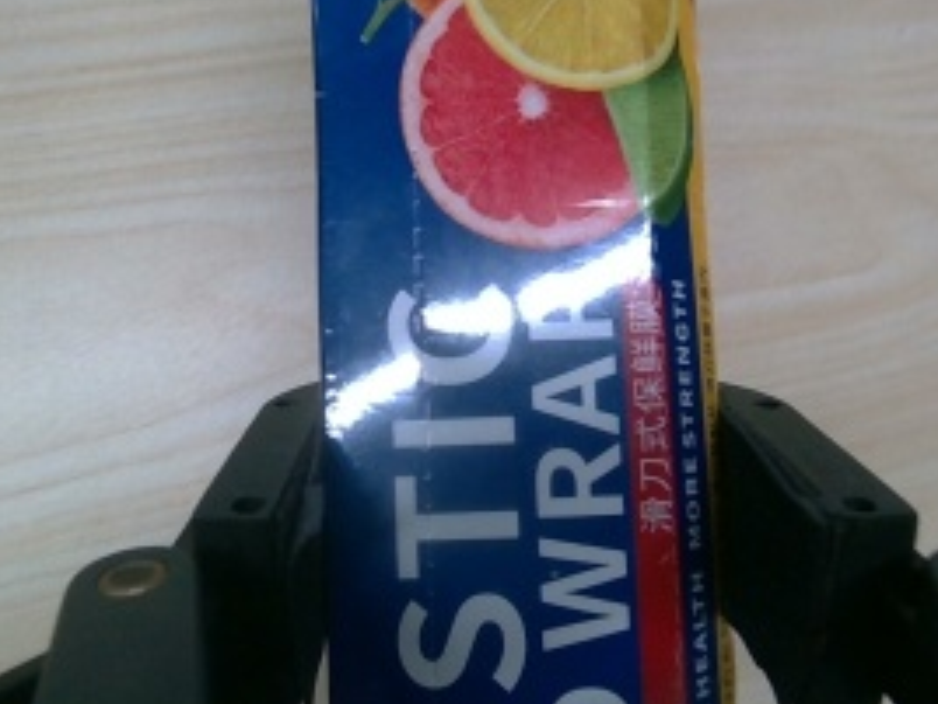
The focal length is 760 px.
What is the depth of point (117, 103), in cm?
13.6
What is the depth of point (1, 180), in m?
0.132
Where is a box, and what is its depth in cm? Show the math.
Position in the image: (533, 674)
Edges: (326, 396), (711, 387)
Size in pixels = sqrt((711 - 326)^2 + (396 - 387)^2) = 385 px
Real size: about 4.5 cm
Depth = focal length * real size / size in pixels = 760 * 4.5 / 385 = 8.9 cm
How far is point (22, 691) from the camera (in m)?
0.065
